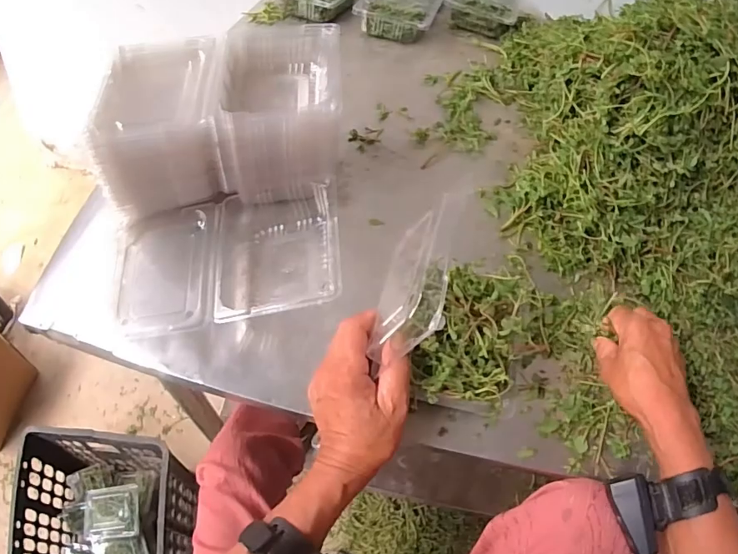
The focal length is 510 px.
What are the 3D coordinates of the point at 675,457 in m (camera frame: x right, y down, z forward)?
(0.231, 0.133, 0.321)

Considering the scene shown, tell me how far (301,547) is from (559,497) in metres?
0.222

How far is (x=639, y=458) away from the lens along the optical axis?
1.323 ft

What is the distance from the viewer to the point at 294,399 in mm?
430

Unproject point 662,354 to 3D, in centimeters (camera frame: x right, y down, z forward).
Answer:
(23.5, 5.8, 36.3)

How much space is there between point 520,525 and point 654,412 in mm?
159

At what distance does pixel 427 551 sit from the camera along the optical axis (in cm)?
101.9

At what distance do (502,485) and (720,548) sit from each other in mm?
816

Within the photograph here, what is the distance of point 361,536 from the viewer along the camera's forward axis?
1055 millimetres

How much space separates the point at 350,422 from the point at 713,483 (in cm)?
27.9

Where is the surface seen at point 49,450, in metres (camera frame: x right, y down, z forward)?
(-0.770, 0.348, 0.980)

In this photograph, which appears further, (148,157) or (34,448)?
(34,448)

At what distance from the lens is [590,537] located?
0.346 meters

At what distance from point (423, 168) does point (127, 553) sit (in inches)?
37.66

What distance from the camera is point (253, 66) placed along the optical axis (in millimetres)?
491

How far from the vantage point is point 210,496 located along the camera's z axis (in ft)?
1.770

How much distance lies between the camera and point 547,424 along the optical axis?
1.368ft

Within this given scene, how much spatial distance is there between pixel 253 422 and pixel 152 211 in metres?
0.334

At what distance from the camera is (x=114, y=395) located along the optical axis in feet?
3.982
